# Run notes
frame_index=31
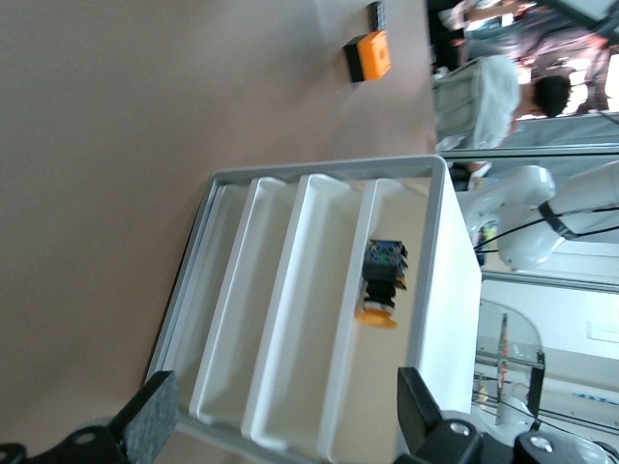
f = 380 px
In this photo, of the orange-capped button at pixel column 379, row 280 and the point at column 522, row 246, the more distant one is the point at column 522, row 246.
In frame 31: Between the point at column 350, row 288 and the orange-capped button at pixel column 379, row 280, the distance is 3.3cm.
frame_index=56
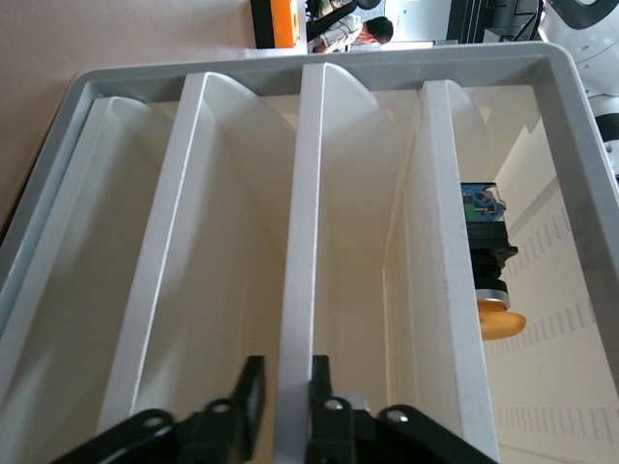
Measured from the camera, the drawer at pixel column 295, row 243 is 15.7cm away.
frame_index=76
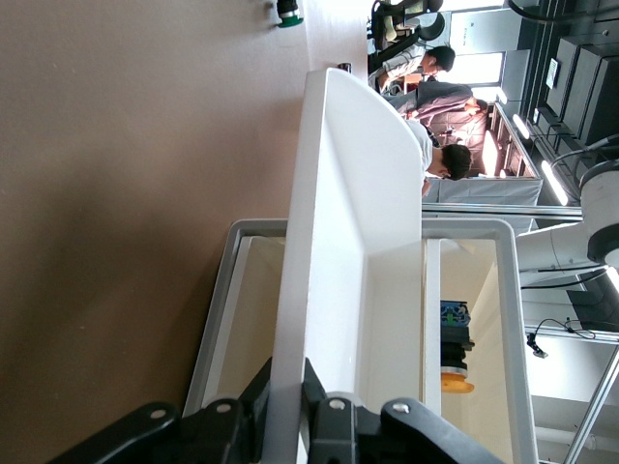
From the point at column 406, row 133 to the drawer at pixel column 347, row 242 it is 10.2cm.
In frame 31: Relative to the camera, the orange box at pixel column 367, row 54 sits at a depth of 77.0cm.
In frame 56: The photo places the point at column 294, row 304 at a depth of 14.5cm.
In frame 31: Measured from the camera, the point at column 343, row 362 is 31.1cm away.
